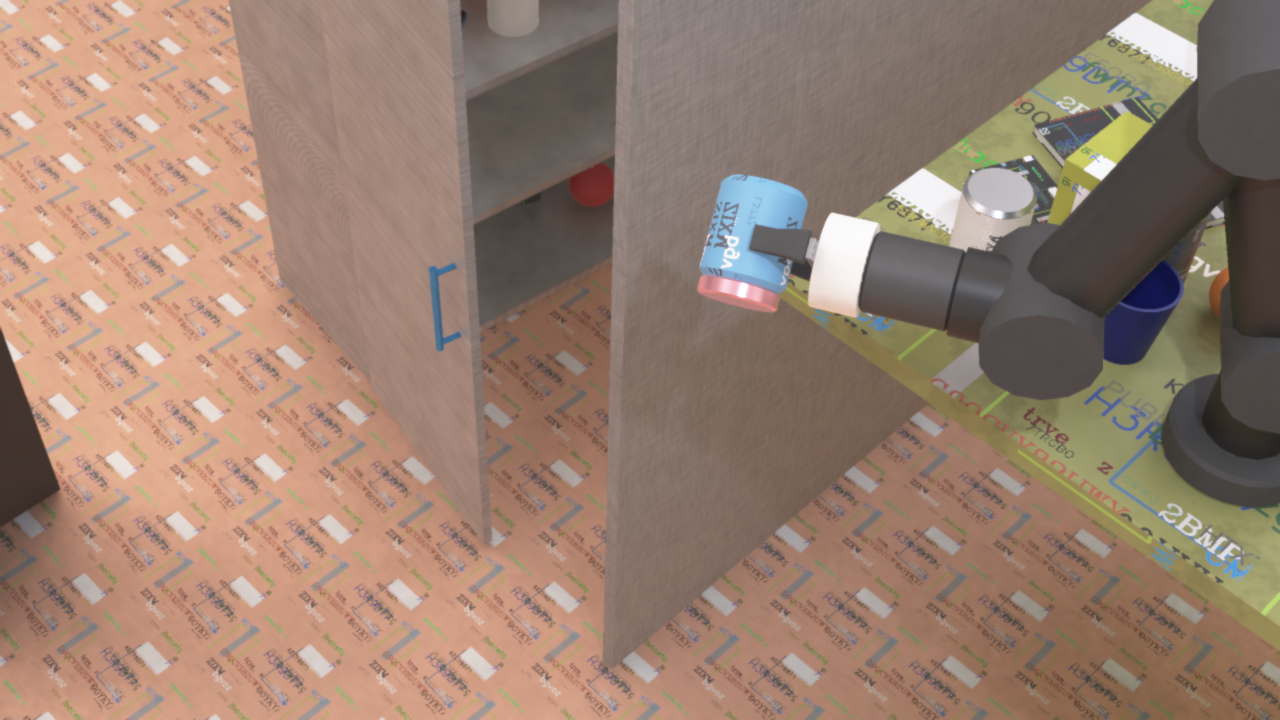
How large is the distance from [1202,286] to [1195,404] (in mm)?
189

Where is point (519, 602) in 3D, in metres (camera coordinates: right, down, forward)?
(-0.173, 0.349, 2.444)

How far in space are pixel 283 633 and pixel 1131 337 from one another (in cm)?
135.7

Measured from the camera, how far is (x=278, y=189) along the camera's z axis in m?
2.64

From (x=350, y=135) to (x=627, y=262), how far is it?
637 millimetres

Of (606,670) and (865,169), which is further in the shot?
(606,670)

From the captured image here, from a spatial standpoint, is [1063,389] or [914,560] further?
[914,560]

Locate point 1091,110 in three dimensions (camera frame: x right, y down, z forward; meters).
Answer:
(0.469, -0.259, 1.763)

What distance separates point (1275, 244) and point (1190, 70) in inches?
24.86

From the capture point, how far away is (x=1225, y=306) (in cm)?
139.5

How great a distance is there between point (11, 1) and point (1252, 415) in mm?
2729

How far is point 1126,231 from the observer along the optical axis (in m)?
1.26

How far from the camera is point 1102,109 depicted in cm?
176.5

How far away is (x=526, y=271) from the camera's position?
9.402 ft

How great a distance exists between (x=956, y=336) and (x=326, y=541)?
1374 millimetres

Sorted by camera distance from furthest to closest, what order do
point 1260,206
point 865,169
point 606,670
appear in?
point 606,670, point 865,169, point 1260,206

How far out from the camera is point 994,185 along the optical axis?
4.975 feet

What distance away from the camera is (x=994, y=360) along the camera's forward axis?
134.2 cm

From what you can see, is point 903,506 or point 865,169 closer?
point 865,169

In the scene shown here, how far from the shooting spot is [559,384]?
272.1 cm

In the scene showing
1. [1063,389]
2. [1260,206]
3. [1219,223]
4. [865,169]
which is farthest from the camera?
[865,169]

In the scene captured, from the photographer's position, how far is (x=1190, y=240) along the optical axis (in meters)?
1.51

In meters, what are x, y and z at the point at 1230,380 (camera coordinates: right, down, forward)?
(0.467, 0.016, 1.344)
